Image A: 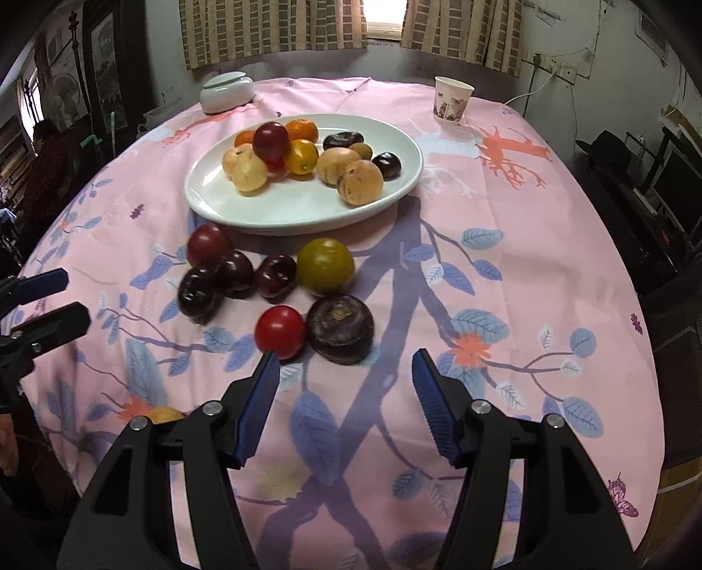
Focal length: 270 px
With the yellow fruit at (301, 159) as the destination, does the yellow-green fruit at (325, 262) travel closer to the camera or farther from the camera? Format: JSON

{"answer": "farther"}

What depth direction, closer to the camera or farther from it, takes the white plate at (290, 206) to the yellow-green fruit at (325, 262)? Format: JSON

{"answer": "closer"}

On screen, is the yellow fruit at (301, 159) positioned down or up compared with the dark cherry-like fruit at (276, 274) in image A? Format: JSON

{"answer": "up"}

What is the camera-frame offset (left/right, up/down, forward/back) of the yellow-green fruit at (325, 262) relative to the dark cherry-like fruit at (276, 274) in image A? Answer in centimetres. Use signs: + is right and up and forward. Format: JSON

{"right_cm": 3.4, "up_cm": 0.7, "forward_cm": -0.9}

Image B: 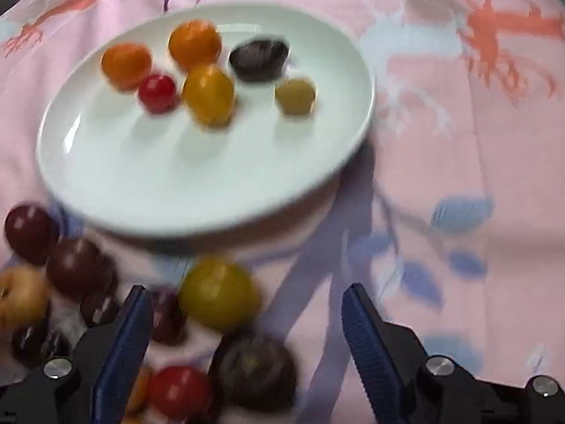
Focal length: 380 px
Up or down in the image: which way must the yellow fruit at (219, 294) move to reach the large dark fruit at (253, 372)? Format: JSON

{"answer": "down"}

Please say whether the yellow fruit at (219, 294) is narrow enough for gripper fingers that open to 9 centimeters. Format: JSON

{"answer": true}

